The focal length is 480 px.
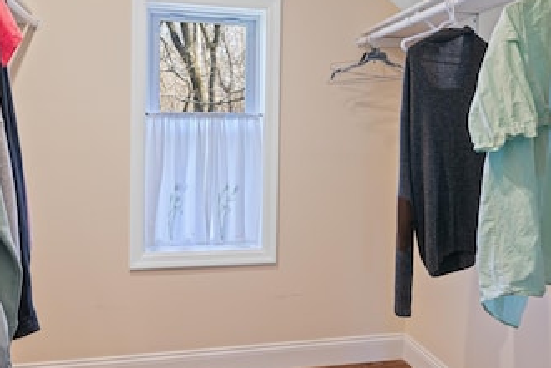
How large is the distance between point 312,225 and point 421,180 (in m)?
0.99

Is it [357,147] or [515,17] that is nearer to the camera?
[515,17]

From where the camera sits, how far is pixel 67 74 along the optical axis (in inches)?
84.9

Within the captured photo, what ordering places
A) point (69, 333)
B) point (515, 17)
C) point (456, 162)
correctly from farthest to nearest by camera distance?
point (69, 333) > point (456, 162) > point (515, 17)

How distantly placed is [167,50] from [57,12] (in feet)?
1.75

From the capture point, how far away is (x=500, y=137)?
116 centimetres

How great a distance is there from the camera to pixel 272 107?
7.88 ft

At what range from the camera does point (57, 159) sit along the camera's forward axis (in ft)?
7.19

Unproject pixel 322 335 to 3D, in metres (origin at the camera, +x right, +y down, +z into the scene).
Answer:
(0.24, 0.79, 2.60)

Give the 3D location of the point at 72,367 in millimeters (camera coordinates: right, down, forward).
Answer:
(-959, 855, 2292)

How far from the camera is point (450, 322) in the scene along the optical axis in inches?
91.4

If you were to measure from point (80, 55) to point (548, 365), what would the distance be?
2.27 metres

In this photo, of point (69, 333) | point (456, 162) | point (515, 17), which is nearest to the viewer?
point (515, 17)

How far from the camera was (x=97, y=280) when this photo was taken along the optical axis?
2302 millimetres

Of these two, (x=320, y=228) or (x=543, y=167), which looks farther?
(x=320, y=228)

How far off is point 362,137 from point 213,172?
81 cm

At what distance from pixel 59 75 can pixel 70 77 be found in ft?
0.17

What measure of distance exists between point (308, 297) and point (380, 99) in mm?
1114

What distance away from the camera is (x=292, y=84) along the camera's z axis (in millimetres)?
2416

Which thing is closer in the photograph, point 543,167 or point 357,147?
point 543,167

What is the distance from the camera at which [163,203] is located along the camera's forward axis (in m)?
2.45

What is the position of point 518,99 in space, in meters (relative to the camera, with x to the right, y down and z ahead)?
(0.59, -0.21, 1.16)

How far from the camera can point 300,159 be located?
8.13ft
